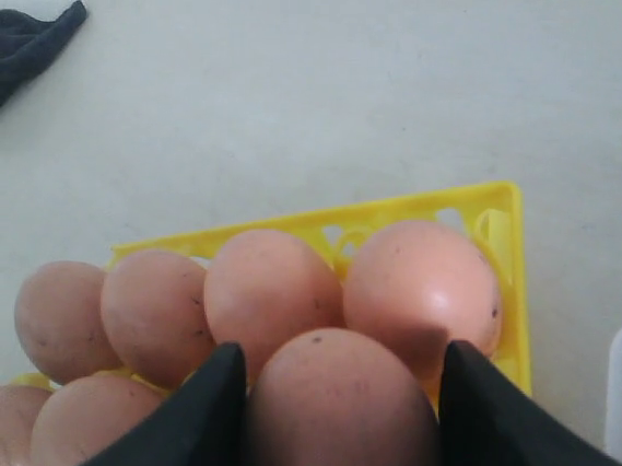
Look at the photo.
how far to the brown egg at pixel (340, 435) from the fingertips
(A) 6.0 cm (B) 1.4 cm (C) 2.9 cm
(C) 2.9 cm
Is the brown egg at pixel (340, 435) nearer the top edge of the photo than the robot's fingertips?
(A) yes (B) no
(B) no
